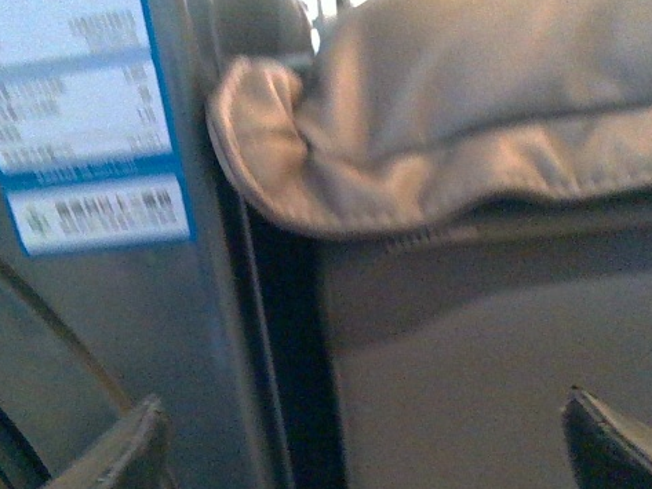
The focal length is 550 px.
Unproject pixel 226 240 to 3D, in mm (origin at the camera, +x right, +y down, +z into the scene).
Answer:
(-38, -1, 209)

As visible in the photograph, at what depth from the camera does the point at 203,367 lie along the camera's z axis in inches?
8.78

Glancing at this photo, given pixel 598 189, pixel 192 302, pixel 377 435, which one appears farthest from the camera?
pixel 377 435

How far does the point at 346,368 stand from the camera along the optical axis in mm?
242

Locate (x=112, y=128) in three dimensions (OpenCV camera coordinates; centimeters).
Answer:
(-7.3, -3.9, 18.7)

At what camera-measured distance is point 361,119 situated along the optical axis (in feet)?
0.653

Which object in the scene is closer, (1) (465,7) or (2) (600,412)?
(2) (600,412)

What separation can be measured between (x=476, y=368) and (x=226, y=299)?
0.355ft

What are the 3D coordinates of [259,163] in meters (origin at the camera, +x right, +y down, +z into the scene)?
(-0.022, -0.026, 0.180)

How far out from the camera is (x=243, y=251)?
217 mm

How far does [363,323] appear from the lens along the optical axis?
0.234 metres

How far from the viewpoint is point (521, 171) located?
0.573 ft

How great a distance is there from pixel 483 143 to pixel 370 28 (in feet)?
0.201

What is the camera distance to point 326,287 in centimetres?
23.4

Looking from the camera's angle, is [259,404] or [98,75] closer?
[98,75]

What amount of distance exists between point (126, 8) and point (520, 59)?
0.424ft

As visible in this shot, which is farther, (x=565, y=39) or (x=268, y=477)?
(x=268, y=477)

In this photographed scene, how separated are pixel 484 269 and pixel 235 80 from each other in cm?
11.8

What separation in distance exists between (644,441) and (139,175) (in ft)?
0.547

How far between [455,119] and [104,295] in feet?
0.480

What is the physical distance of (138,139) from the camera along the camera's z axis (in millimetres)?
188

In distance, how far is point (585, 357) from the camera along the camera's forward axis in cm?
22.5

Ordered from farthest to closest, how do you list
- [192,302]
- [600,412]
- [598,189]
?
[192,302], [598,189], [600,412]
